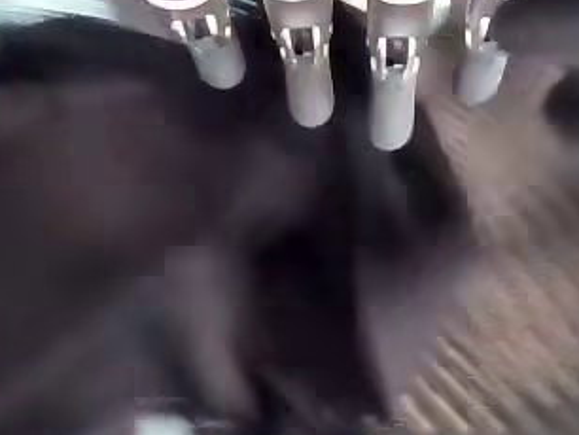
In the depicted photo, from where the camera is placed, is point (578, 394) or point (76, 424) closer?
point (76, 424)

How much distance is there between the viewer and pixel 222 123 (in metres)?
0.15

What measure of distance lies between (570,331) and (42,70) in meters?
0.17

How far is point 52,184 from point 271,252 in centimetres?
6.4

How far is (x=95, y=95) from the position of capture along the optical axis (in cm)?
12.7

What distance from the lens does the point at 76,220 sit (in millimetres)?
113

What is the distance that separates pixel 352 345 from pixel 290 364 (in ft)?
0.06

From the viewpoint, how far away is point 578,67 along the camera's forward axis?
63 millimetres

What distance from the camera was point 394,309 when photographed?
0.533ft

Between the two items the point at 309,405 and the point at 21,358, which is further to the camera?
the point at 309,405

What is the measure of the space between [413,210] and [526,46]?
0.350 ft

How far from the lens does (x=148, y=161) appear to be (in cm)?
13.3

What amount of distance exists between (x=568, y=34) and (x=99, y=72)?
0.321 ft

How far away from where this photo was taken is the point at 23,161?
0.11 meters

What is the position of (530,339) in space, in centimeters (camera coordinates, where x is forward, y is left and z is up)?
(19.0, -8.0, -4.1)

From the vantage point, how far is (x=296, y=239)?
6.41 inches

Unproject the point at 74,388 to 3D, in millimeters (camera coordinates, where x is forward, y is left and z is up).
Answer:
(129, 43, -35)

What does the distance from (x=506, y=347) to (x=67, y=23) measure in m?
0.15

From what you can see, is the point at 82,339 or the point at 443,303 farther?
the point at 443,303

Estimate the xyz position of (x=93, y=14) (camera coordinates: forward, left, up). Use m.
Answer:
(0.138, 0.044, 0.046)

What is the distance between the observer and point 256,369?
16.7 centimetres
